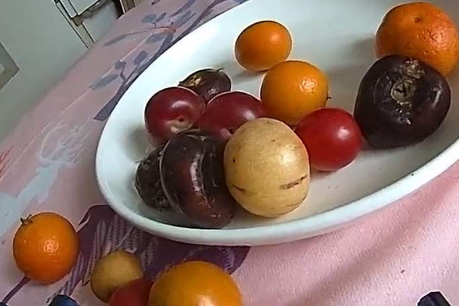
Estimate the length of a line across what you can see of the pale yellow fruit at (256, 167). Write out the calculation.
True span ≈ 3.5 cm
Endpoints: (224, 167), (309, 167)
Apparent span = 309 − 224 = 85 px
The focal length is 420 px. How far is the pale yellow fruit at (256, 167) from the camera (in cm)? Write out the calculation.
Depth = focal length × true span ÷ apparent span = 420 × 3.5 ÷ 85 = 17.3 cm
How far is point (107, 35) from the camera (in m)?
0.605
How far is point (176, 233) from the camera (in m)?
0.164
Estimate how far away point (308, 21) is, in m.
0.307
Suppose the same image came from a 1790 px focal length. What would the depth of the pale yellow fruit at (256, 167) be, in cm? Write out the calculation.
Depth = focal length × true span ÷ apparent span = 1790 × 3.5 ÷ 85 = 73.7 cm
